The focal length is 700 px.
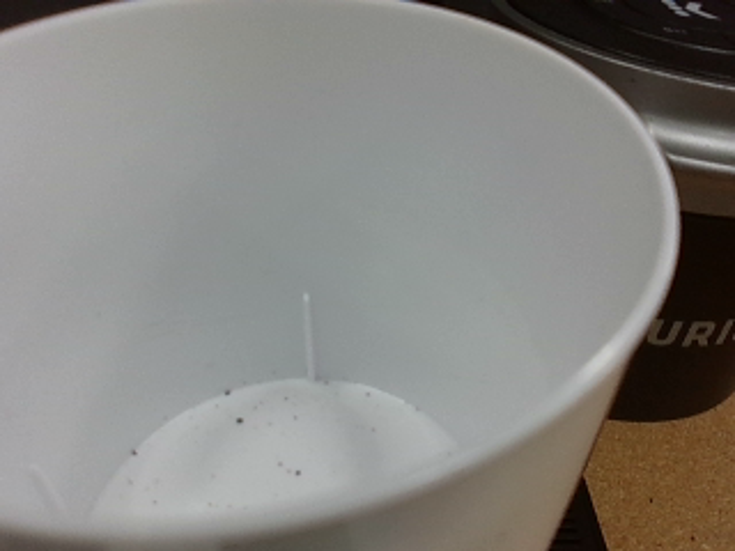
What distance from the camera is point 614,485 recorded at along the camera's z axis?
44.8 centimetres

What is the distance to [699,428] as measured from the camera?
495 millimetres

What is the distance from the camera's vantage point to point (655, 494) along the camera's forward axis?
1.460ft

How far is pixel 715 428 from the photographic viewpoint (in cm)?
49.7

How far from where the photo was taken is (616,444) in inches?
18.72

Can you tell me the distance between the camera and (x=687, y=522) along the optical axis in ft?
1.415

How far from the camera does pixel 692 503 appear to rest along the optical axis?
44.3 centimetres

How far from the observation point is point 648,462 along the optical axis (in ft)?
1.527
